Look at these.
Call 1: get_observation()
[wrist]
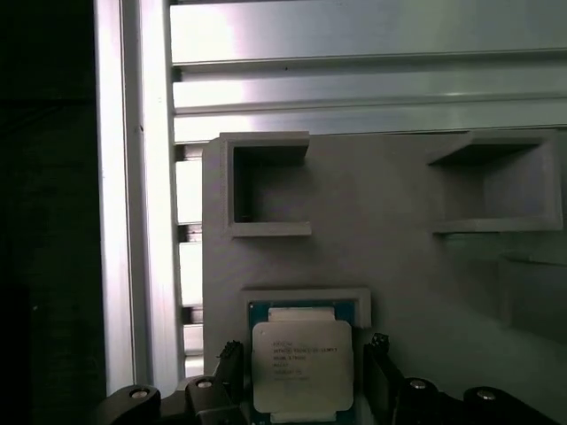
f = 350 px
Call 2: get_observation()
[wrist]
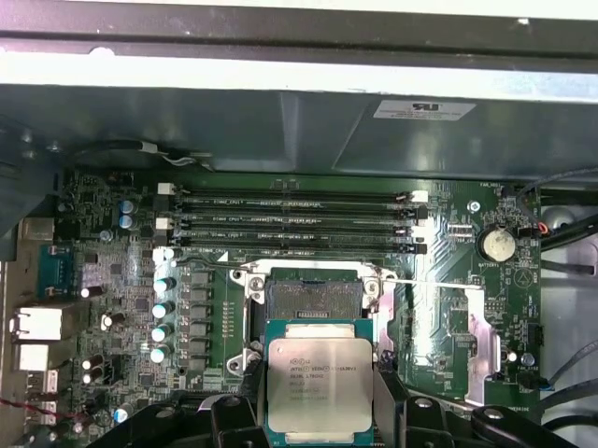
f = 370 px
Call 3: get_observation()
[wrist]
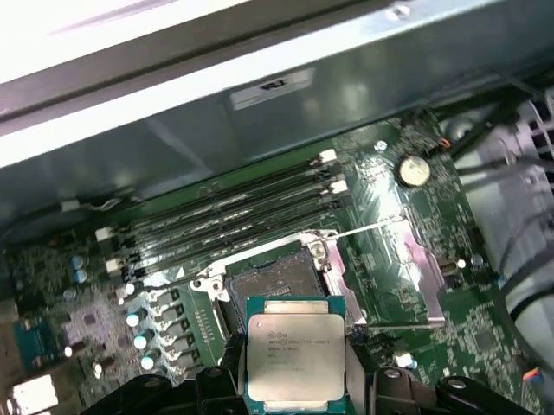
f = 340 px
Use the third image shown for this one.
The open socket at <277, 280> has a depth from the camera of 9 inches.
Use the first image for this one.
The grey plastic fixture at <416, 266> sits 7 inches from the camera.
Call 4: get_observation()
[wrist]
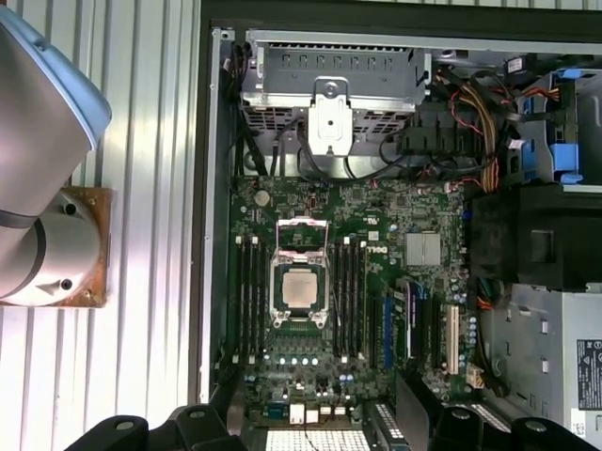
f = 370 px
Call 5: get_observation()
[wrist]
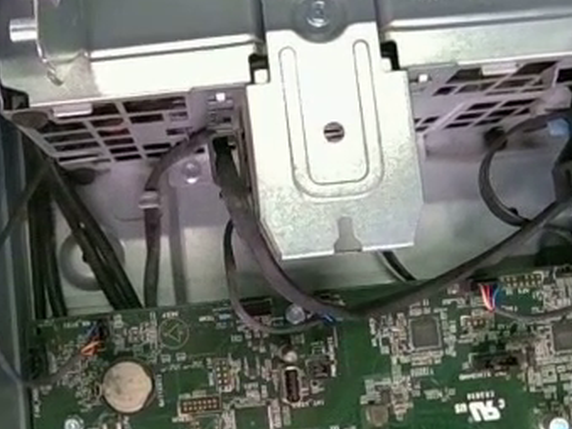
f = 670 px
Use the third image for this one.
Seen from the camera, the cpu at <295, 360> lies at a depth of 6 inches.
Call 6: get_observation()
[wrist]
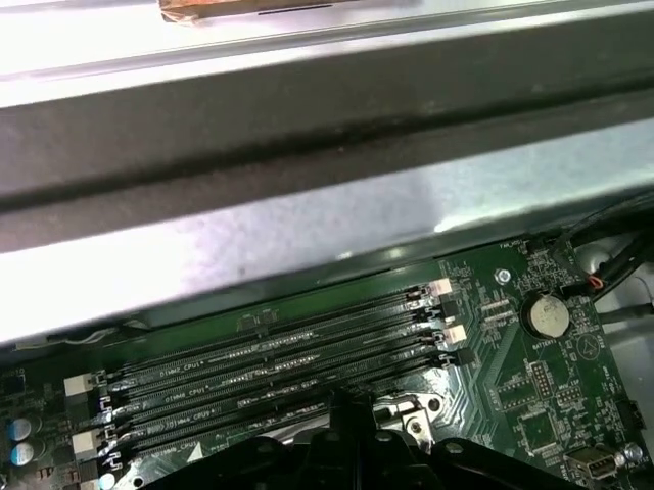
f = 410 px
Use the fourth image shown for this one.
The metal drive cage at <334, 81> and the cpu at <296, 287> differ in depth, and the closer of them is the metal drive cage.
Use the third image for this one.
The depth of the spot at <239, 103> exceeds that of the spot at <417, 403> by 1 inch.
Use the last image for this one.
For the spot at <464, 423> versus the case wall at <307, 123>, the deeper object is the spot at <464, 423>.
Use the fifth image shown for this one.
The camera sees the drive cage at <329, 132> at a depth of 8 inches.
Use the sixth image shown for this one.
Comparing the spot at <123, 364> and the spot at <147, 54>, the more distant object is the spot at <147, 54>.
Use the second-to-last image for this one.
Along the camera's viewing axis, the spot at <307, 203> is 8 inches out.
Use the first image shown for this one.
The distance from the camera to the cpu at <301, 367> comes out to 6 inches.
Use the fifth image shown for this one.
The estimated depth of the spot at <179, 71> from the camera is 8 inches.
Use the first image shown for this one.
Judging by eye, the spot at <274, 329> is 6 inches from the camera.
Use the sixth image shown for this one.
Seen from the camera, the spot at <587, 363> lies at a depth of 8 inches.
